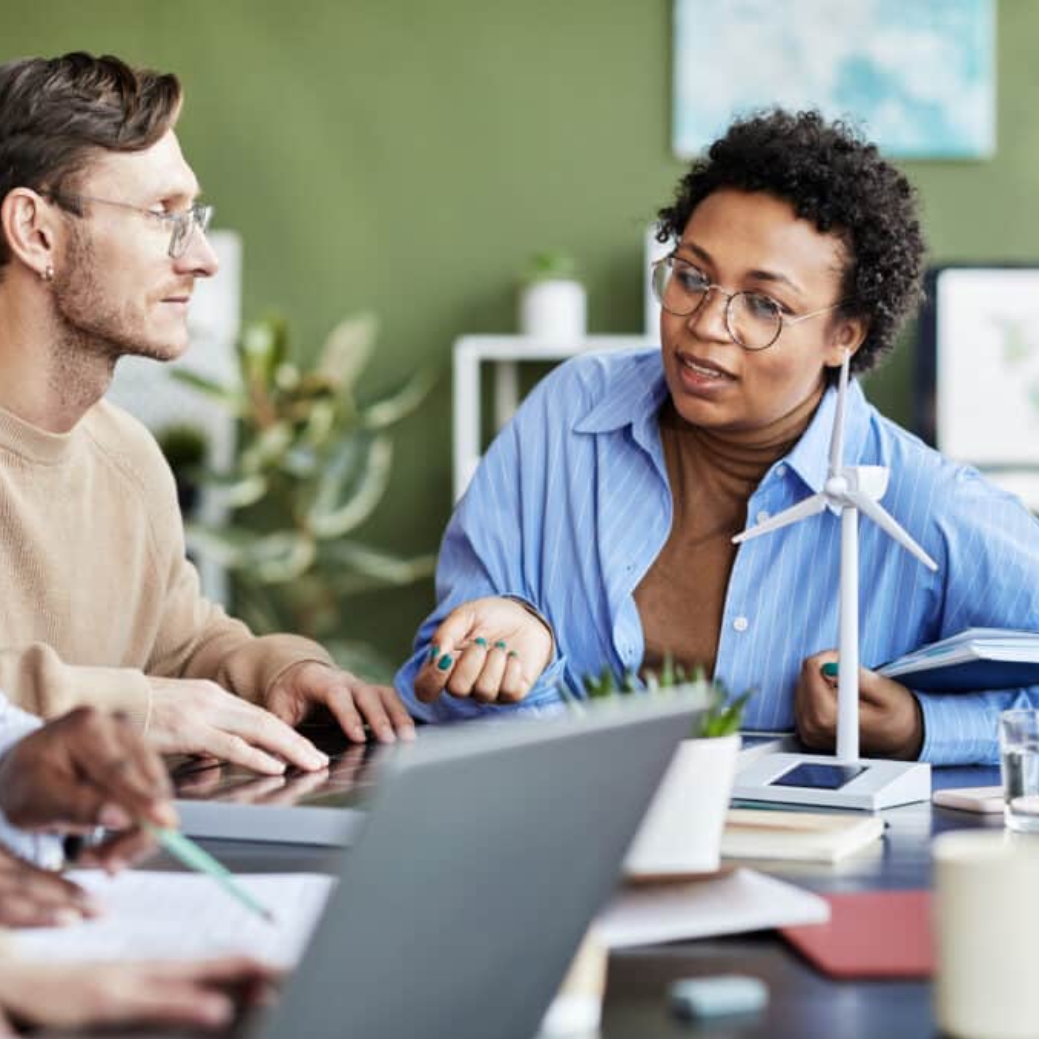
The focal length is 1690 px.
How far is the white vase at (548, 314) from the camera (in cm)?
472.3
